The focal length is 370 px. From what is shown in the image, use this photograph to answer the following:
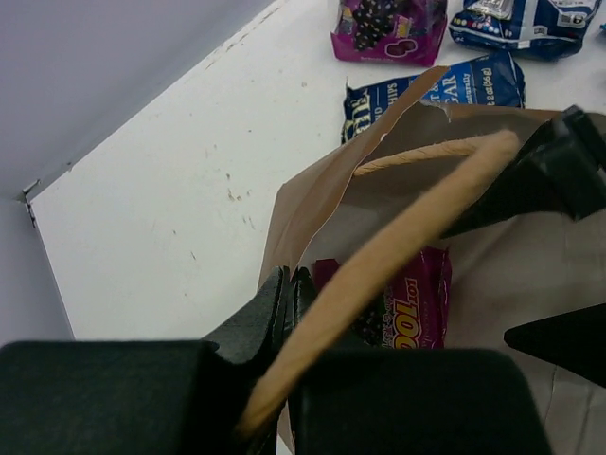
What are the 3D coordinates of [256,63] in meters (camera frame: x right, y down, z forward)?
(-0.078, -0.247, 0.542)

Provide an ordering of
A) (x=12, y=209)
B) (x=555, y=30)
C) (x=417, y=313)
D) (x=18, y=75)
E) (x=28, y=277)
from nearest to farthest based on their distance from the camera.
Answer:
(x=417, y=313), (x=555, y=30), (x=18, y=75), (x=28, y=277), (x=12, y=209)

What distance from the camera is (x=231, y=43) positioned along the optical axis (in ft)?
1.859

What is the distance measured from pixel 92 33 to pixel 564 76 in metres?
0.598

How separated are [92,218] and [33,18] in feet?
0.874

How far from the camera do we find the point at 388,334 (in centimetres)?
28.8

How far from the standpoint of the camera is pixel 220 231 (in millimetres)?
488

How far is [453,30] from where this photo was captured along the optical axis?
429 millimetres

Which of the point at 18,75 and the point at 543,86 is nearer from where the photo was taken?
the point at 543,86

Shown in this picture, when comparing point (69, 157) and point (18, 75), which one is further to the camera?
point (69, 157)

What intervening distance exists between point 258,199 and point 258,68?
20.4 centimetres

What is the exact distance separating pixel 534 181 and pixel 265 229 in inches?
14.88

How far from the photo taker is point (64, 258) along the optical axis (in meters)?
0.557

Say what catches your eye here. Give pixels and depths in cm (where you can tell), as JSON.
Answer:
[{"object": "dark blue bag", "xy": [445, 90], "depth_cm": 40.1}, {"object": "pale handle", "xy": [398, 237]}]

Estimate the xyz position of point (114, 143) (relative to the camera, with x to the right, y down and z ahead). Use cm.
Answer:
(-31.3, -13.9, 58.7)

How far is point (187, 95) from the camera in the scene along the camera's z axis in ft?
1.859

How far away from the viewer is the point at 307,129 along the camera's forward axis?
48.8cm

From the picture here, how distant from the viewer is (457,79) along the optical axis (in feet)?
1.317
